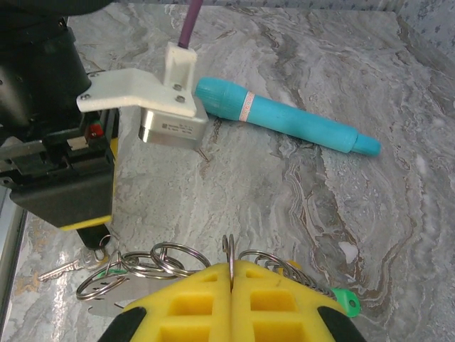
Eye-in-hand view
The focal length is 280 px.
(1) Looking through the wrist camera, do I go up or down to face the green tag at 348,295 head-on? Reply in plain English.
Solution: Looks like down.
(2) Estimate the straight-line distance from the gripper tips to the teal tube at 226,100. Reply in plain English.
Solution: 26 centimeters, roughly.
(3) Find the depth of the green tag at 348,295. Reply in plain English.
Solution: Looks like 23 centimeters.
(4) How far left or right should I steer the arm to line up with the green tag at 348,295? Reply in plain English.
Solution: Close to 10 centimeters right.
